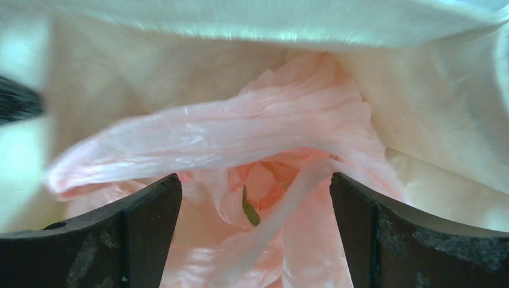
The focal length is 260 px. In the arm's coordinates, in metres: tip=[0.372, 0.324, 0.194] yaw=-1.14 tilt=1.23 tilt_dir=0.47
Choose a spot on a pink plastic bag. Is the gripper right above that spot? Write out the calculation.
Pink plastic bag: pixel (255, 148)
Going straight down, the gripper lands at: (263, 192)
Offset right in the picture ≈ -0.002 m
Offset up in the picture ≈ 0.023 m
Picture right, in the arm's axes = (cos(yaw), sin(yaw)) = (cos(-1.14), sin(-1.14)) = (0.418, -0.909)
Picture up, in the arm's axes = (-sin(yaw), cos(yaw)) = (0.909, 0.418)
Move = offset right × picture right + offset up × picture up = -0.002 × (0.418, -0.909) + 0.023 × (0.909, 0.418) = (0.020, 0.011) m
Target = tip + move = (0.372, 0.324) + (0.020, 0.011) = (0.392, 0.335) m
Distance to move = √(0.020² + 0.011²) = 0.023 m
Lined up (within 0.02 m)? 0.023 ≥ 0.02, so no
